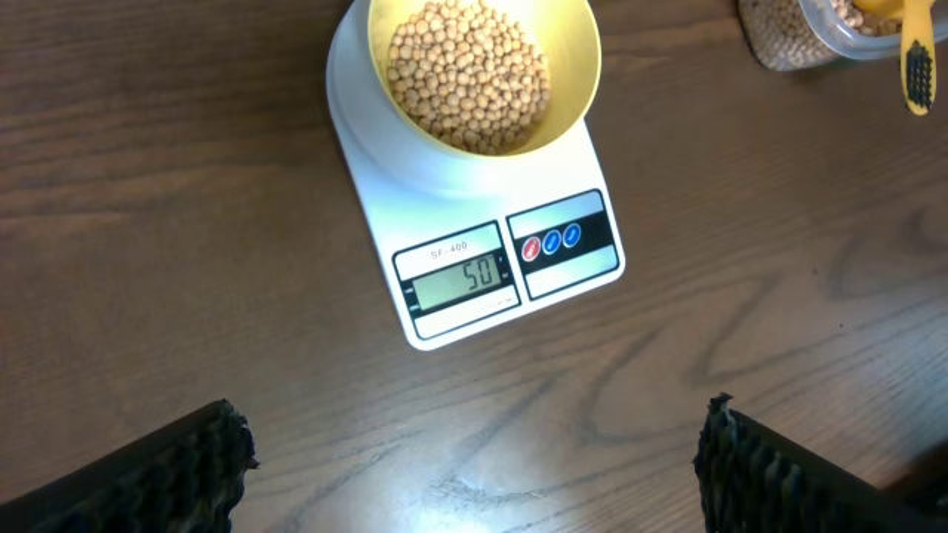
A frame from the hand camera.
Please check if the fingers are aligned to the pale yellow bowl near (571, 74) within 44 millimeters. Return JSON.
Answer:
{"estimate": false}
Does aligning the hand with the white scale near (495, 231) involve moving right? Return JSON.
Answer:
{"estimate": true}
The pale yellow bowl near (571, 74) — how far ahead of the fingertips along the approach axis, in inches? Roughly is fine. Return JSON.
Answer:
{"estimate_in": 9}
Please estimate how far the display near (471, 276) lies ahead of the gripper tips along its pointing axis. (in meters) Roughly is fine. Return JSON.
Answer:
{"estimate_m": 0.19}
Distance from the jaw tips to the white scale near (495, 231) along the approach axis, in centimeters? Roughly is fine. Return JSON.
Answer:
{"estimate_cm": 20}
